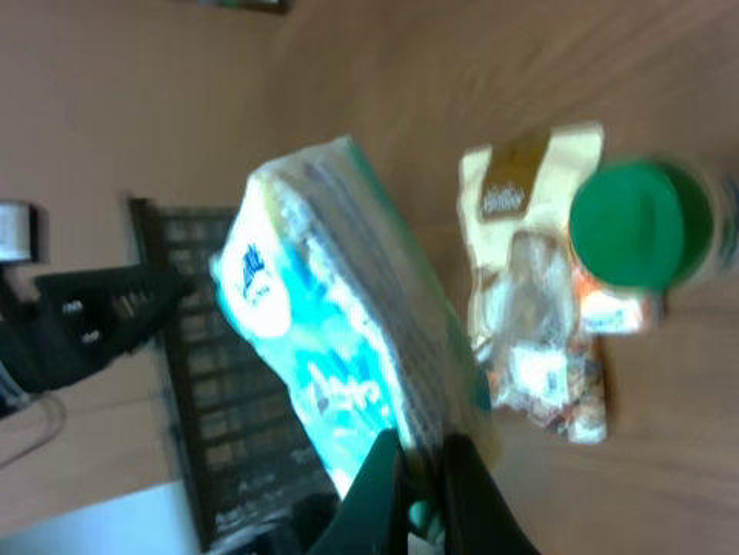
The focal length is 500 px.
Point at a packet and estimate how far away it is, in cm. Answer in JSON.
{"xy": [331, 299], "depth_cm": 8.8}
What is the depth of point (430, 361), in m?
0.093
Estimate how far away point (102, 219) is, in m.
0.794
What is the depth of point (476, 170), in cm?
44.3
